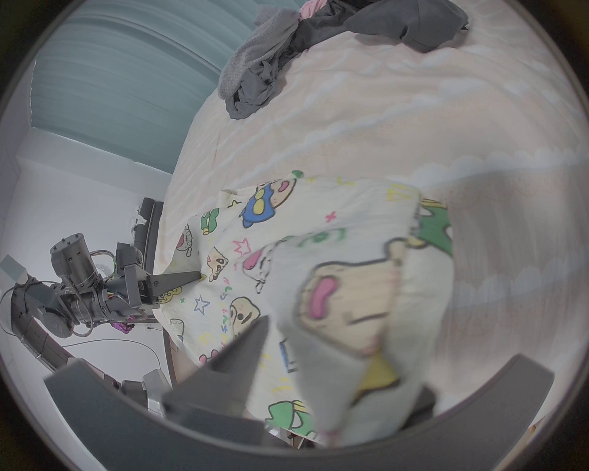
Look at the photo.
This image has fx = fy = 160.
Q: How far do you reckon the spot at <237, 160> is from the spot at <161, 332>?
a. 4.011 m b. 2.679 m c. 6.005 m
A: b
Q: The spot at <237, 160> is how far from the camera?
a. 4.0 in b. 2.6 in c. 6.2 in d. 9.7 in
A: d
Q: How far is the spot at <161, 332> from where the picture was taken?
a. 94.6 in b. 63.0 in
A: b
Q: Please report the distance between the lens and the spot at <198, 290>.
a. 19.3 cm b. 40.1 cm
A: a
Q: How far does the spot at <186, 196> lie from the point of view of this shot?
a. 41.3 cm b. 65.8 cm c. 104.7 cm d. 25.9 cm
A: a
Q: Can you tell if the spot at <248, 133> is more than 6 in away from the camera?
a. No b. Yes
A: b
